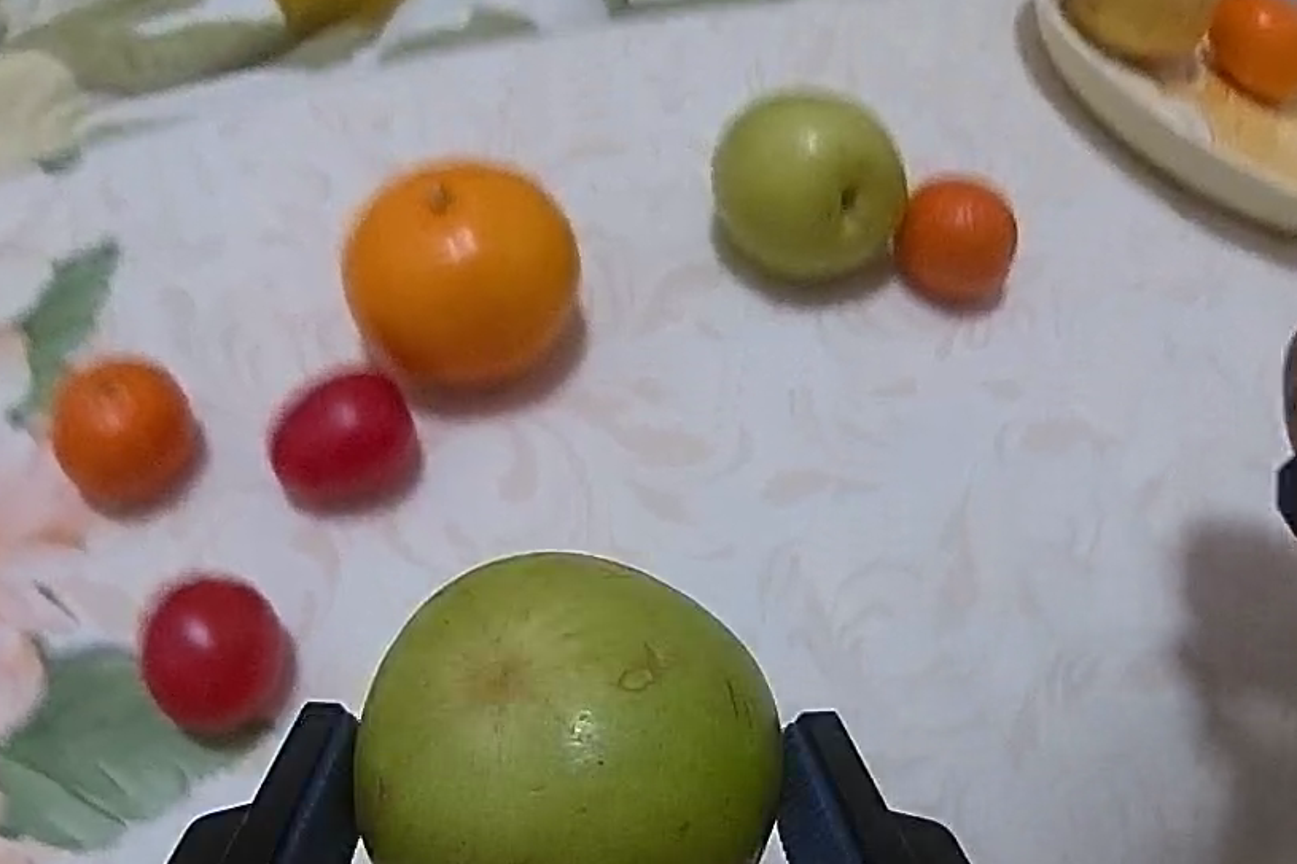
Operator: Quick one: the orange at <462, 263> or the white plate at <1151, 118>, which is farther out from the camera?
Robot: The white plate sits farther back.
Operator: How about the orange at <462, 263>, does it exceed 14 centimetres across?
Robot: no
